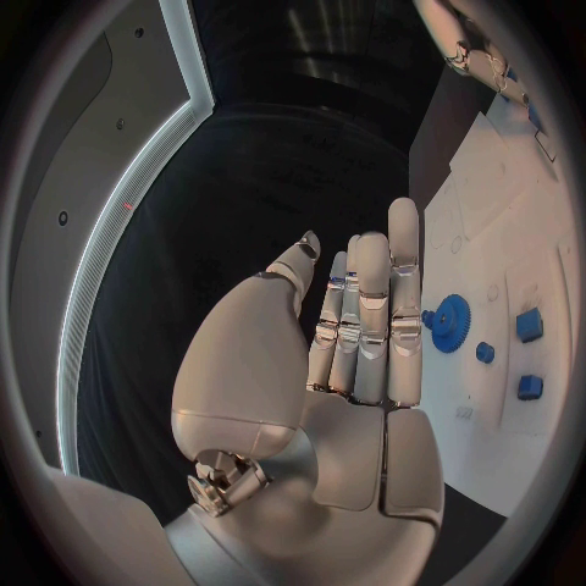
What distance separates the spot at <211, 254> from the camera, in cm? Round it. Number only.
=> 67
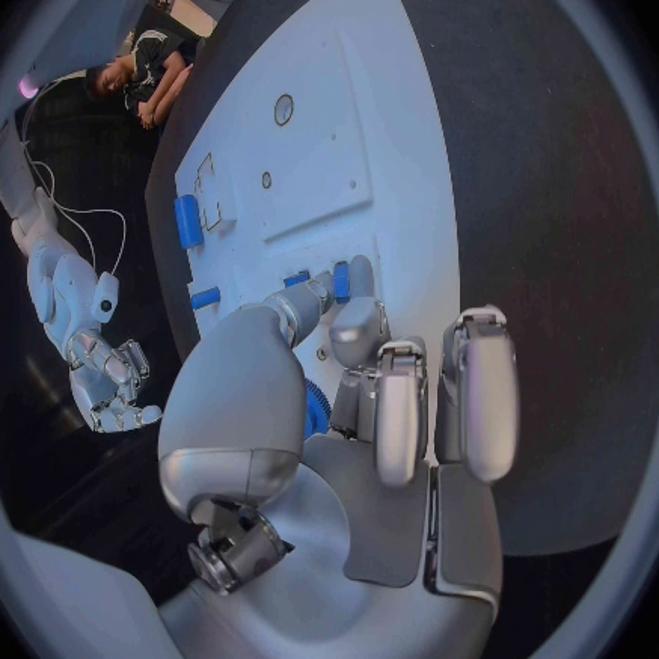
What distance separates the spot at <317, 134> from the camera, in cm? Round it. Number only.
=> 13
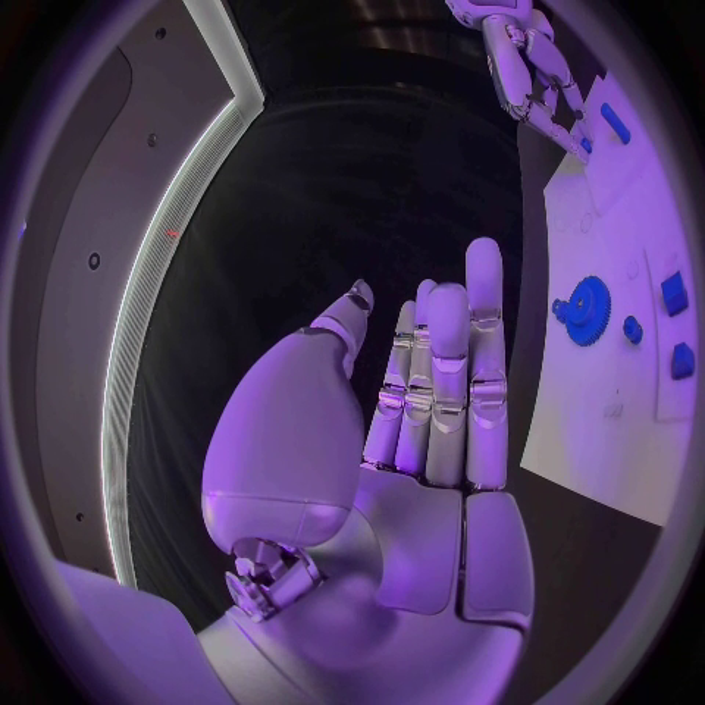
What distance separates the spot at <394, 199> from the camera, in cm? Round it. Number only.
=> 64
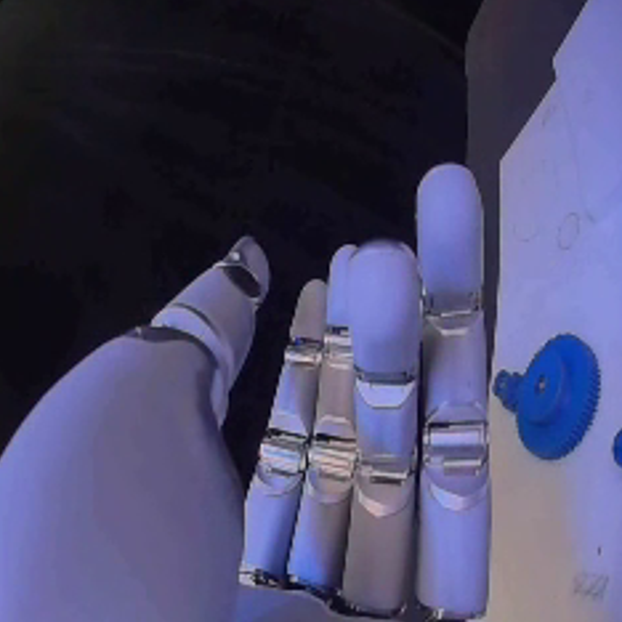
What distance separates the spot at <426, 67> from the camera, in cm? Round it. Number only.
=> 91
